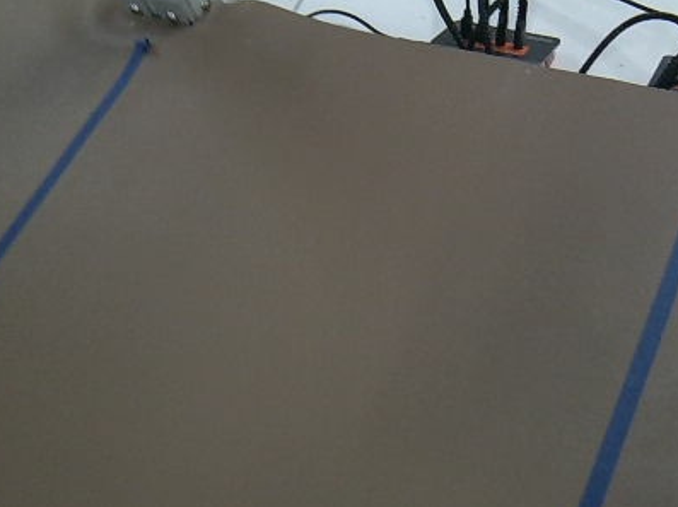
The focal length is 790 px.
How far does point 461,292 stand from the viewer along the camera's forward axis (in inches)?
17.20

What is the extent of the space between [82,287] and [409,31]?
37.5cm

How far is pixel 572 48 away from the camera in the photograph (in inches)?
25.89

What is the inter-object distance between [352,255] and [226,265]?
78 mm

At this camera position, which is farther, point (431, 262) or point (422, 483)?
point (431, 262)

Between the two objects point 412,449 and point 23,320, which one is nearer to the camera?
point 412,449

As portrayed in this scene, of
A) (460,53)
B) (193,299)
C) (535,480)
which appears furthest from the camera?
(460,53)

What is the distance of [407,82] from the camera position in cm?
52.7

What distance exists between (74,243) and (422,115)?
0.776ft

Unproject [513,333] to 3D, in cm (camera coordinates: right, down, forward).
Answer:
(9.4, 4.3, 41.7)

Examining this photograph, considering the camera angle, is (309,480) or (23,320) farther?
(23,320)

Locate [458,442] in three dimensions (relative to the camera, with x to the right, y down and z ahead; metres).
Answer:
(0.061, 0.097, 0.393)

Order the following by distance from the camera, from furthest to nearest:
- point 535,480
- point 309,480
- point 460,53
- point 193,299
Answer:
point 460,53, point 193,299, point 309,480, point 535,480

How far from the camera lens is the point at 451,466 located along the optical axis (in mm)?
388

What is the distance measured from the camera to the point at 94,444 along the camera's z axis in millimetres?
443

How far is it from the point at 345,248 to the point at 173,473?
0.159 meters

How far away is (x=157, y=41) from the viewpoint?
0.602 m

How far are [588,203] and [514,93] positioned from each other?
0.097m

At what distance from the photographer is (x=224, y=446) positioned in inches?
16.69

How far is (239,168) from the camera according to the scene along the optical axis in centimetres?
52.2

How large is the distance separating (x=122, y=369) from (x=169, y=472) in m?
0.072

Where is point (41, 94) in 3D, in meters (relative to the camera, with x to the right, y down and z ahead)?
(-0.213, -0.113, 0.601)

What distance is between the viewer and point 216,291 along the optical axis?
47.7cm
